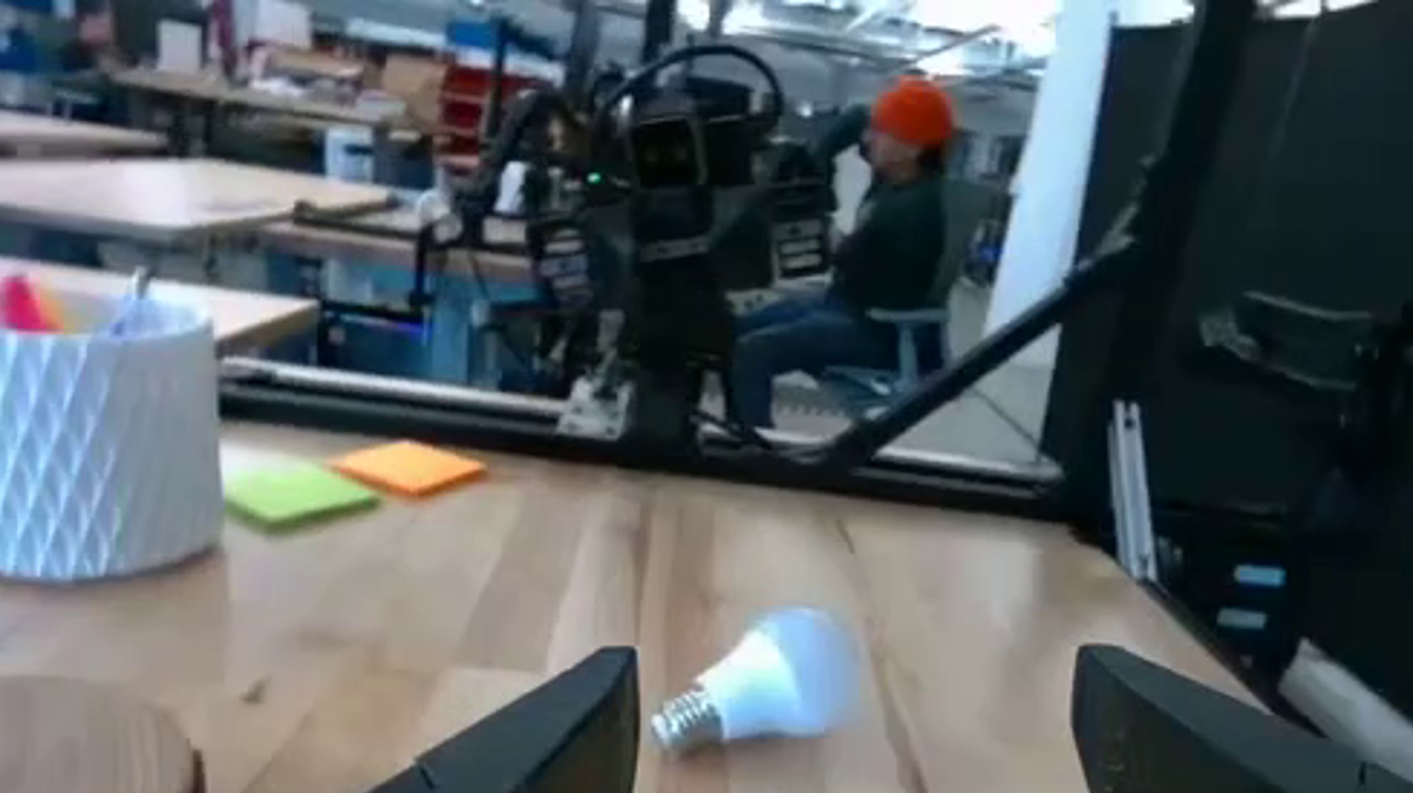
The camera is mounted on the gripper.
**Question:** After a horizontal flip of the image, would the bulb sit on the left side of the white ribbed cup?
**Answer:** yes

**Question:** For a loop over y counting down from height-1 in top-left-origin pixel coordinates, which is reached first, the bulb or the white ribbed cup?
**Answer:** the bulb

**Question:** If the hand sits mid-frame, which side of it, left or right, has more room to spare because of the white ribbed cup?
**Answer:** right

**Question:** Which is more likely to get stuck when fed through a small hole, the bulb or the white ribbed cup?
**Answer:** the white ribbed cup

